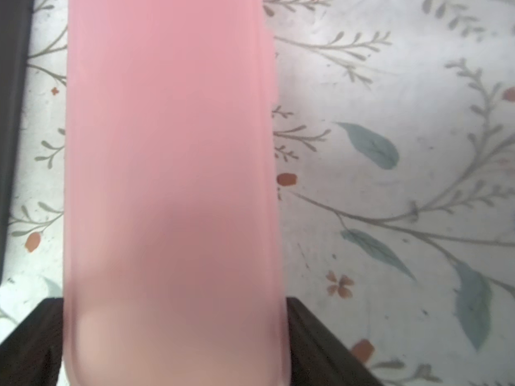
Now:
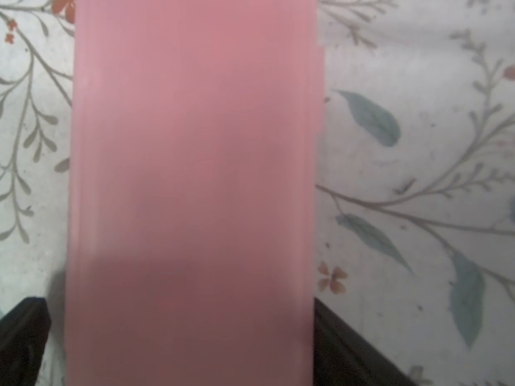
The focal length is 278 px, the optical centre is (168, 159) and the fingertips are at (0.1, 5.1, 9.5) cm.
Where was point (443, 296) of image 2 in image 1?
[448, 302]
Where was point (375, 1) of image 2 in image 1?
[368, 41]
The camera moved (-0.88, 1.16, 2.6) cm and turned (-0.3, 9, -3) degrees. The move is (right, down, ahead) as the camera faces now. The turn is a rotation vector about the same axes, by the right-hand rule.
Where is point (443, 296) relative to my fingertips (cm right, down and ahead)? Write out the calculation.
In image 1: (448, 302)
Lens distortion: small
Without the rotation = (448, 302) rotated by (0.3, -9, 3) degrees = (365, 294)
Disparity in x = 365 - 443 = -78 px
Pixels from centre = 365 - 168 = 197 px
Depth = (focal length · move right - pixels from centre · move ahead) / disparity = (278 · (-0.88) - 197 · 2.6) / (-78) = (-244.64 - 512.2) / (-78) = -756.84 / (-78) = 9.7 cm
Right of the camera ≈ 9.6 cm
Down from the camera ≈ 4.5 cm
From the fingertips = (right, down, depth) - fingertips = (9.6, 4.5, 9.7) - (0.1, 5.1, 9.5) = (9.5, -0.6, 0.2) cm
Between the fingers? no
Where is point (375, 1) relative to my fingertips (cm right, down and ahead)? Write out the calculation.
In image 1: (368, 41)
Lens distortion: small
Without the rotation = (368, 41) rotated by (0.3, -9, 3) degrees = (314, 59)
Disparity in x = 314 - 375 = -61 px
Pixels from centre = 314 - 168 = 146 px
Depth = (focal length · move right - pixels from centre · move ahead) / disparity = (278 · (-0.88) - 146 · 2.6) / (-61) = (-244.64 - 379.6) / (-61) = -624.24 / (-61) = 10.2 cm
Right of the camera ≈ 7.6 cm
Down from the camera ≈ -5.4 cm
From the fingertips = (right, down, depth) - fingertips = (7.6, -5.4, 10.2) - (0.1, 5.1, 9.5) = (7.5, -10.5, 0.7) cm
Between the fingers? no
